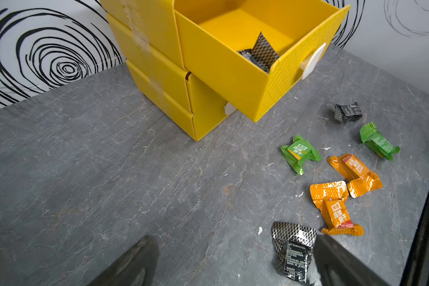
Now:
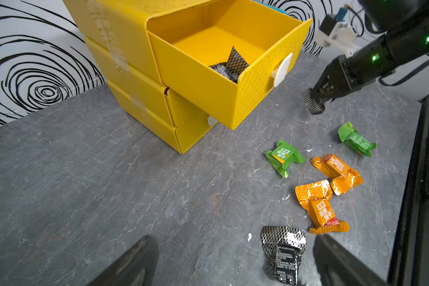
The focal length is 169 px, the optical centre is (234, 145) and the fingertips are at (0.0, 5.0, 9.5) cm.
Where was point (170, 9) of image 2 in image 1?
out of view
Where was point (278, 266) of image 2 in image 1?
[288, 263]
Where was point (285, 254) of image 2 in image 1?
[295, 252]
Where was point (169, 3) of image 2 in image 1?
out of view
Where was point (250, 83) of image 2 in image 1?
[280, 73]
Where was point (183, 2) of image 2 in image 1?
out of view
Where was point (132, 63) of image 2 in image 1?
[154, 44]
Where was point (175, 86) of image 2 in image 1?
[197, 70]
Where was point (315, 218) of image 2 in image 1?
[329, 219]
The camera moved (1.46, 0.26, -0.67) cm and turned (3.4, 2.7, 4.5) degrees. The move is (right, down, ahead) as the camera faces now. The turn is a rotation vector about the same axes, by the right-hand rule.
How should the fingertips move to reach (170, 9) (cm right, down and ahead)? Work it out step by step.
Same point in image 1: out of view, so can't triangulate
Estimated depth ≈ 18.9 cm
Right of the camera ≈ -7.2 cm
Down from the camera ≈ -14.3 cm
From the fingertips = (right, down, depth) - fingertips = (-7.2, -14.3, 18.9) - (0.0, 5.0, 9.5) = (-7.2, -19.3, 9.4) cm
Would the fingertips close on that exact spot? no
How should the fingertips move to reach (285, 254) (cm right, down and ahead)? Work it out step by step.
Same point in image 1: (295, 252)
Lens distortion: small
Without the rotation = (295, 252) rotated by (-3.4, -2.7, -4.5) degrees = (297, 260)
Disparity in x = 297 - 285 = 12 px
Pixels from centre = 297 - 234 = 63 px
Depth = (focal length * move right - pixels from centre * move ahead) / disparity = (169 * 1.46 - 63 * (-0.67)) / 12 = (246.74 - (-42.21)) / 12 = 288.95 / 12 = 24.1 cm
Right of the camera ≈ 7.2 cm
Down from the camera ≈ 14.5 cm
From the fingertips = (right, down, depth) - fingertips = (7.2, 14.5, 24.1) - (0.0, 5.0, 9.5) = (7.2, 9.5, 14.6) cm
Would the fingertips close on that exact spot? no
